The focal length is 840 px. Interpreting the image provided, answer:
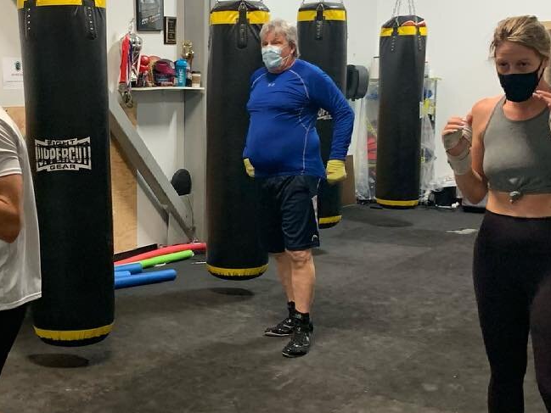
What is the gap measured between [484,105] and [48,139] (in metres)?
2.04

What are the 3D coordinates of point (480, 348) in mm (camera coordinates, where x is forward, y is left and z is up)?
(4387, -1005, -710)

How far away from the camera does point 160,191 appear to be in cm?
630

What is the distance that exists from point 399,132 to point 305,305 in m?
3.24

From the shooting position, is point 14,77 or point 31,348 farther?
point 14,77

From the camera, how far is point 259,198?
4344mm

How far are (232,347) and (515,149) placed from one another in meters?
2.24

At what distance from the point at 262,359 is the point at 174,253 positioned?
2.18 meters

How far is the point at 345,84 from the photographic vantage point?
7.06 metres

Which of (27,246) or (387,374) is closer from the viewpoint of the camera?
(27,246)

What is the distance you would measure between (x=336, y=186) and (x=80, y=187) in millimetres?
3793

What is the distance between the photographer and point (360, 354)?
4238mm

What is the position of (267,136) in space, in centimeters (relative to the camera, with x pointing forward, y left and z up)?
(425, 5, 35)

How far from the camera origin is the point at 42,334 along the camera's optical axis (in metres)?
3.90

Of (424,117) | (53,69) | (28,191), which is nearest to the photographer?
(28,191)

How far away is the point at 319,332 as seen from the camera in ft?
15.1

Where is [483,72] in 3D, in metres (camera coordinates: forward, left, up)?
(9.11, -2.11, 1.39)

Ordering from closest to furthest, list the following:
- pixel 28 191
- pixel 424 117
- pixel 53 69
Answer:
pixel 28 191 < pixel 53 69 < pixel 424 117

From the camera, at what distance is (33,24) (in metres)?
3.77

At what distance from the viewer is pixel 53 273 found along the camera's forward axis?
3825 mm

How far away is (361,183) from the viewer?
916 centimetres

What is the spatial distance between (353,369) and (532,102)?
6.34 feet
